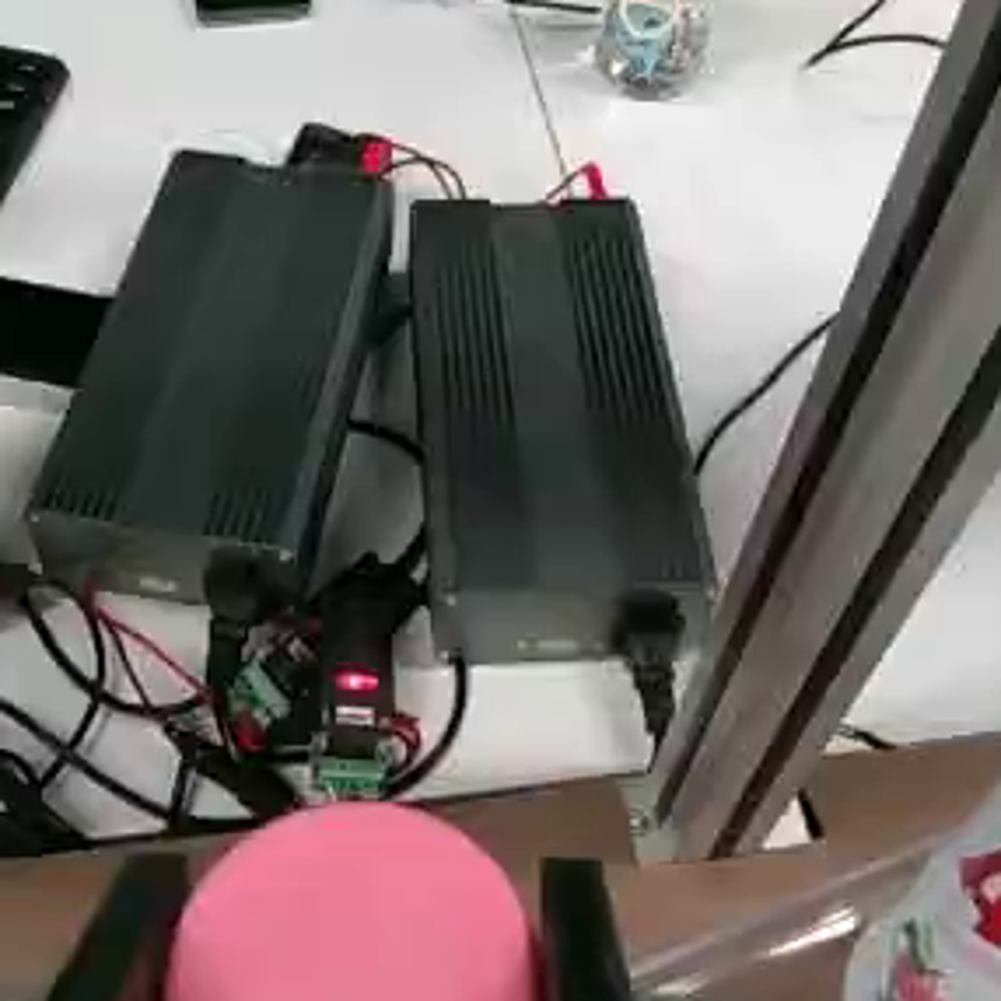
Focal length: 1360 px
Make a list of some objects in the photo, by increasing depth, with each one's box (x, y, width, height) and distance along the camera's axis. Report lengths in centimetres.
black metal power supply: [410, 200, 304, 465], 59.2 cm
black metal power supply: [28, 150, 364, 452], 60.8 cm

